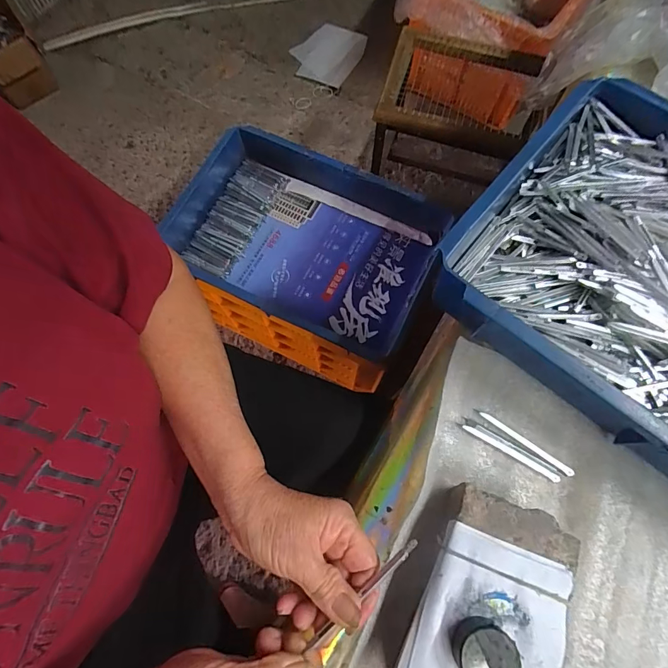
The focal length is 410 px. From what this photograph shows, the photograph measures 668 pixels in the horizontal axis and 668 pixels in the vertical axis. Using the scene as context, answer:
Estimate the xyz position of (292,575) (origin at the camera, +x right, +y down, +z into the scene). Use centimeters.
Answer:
(-2.6, 15.0, 25.4)

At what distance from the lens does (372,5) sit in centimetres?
117.7

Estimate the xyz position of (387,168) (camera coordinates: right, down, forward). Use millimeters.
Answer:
(130, -408, 1007)

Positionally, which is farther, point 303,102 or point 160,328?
point 303,102

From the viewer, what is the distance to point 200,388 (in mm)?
298

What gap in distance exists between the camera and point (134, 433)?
0.265m

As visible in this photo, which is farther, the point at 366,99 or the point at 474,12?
the point at 366,99

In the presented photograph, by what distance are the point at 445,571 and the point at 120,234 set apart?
32.1 cm

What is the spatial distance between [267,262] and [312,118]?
58.6 centimetres

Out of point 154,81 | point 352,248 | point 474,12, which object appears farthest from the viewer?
point 154,81

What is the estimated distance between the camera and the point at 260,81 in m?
1.116

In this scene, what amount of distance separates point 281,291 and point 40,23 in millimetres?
1122

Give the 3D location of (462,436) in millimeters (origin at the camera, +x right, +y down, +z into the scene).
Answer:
(112, 89, 360)

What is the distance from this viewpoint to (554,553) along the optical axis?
0.300 meters

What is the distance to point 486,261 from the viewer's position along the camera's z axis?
38.6cm

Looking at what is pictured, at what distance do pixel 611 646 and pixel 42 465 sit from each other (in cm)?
40.1

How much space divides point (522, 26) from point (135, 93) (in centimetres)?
92.4

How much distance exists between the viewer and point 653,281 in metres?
0.355

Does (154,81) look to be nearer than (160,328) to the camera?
No

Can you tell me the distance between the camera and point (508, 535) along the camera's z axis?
30.4 cm

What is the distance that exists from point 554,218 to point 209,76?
1048mm

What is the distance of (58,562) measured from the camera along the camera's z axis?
8.90 inches

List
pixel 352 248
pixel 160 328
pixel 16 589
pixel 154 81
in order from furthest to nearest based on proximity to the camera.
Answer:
1. pixel 154 81
2. pixel 352 248
3. pixel 160 328
4. pixel 16 589
